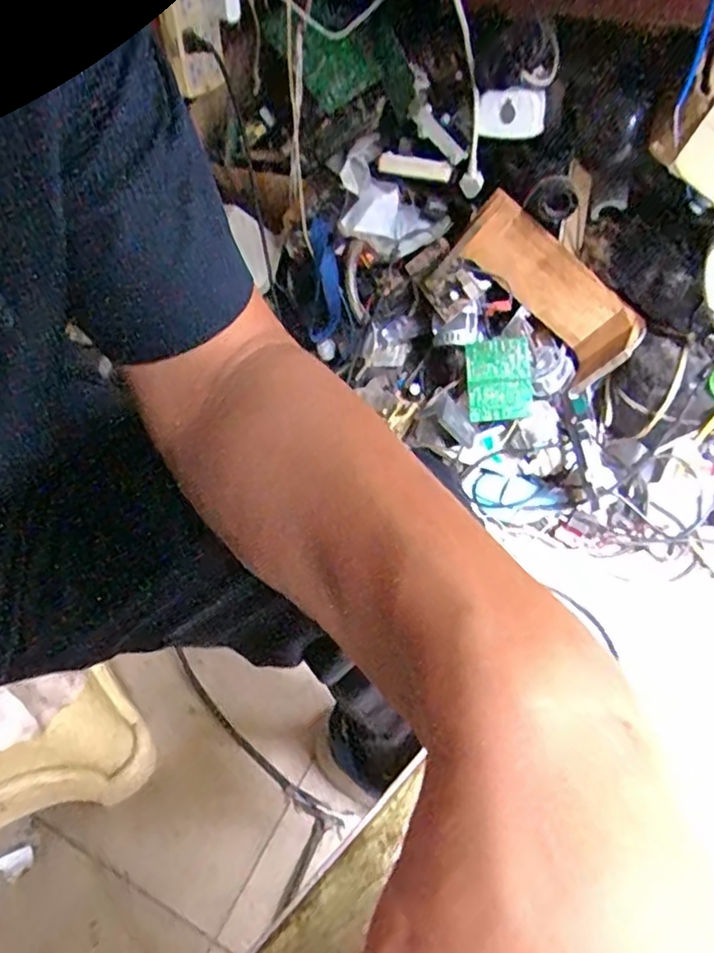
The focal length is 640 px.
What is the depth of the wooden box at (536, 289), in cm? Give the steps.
Edges: (474, 219), (621, 364)
Actual size ≈ 31.6 cm
Size in the image = √((621 - 474)² + (364 - 219)²) = 206 px
Distance from the camera = focal length × actual size / size in the image = 640 × 31.6 / 206 = 98.2 cm
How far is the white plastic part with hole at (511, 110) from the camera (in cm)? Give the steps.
Edges: (477, 113), (545, 113)
Actual size ≈ 9.1 cm
Size in the image = 545 - 477 = 68 px
Distance from the camera = focal length × actual size / size in the image = 640 × 9.1 / 68 = 85.6 cm
